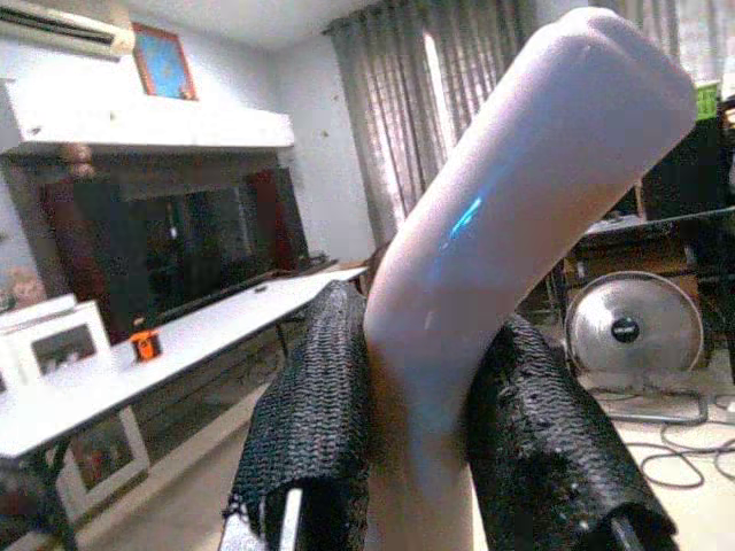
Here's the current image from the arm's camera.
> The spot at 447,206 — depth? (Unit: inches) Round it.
3 in
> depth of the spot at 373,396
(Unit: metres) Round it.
0.07 m
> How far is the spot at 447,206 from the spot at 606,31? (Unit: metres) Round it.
0.03 m
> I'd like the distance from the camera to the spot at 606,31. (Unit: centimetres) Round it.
6 cm
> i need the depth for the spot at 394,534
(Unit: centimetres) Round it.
9 cm
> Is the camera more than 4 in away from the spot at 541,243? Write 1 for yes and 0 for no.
0
